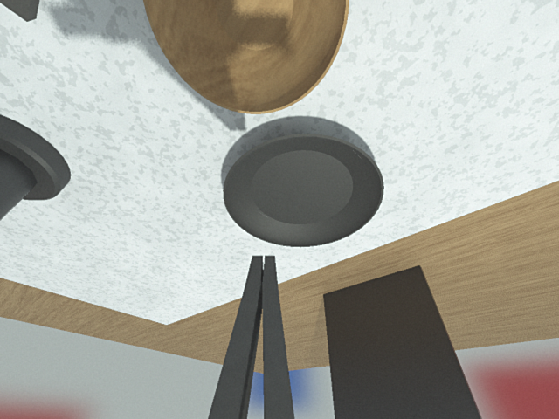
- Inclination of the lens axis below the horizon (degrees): 42 degrees
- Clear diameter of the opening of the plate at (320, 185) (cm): 15 cm
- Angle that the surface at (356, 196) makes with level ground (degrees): 28 degrees
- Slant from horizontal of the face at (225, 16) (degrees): 0 degrees
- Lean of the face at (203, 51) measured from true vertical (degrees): 38 degrees
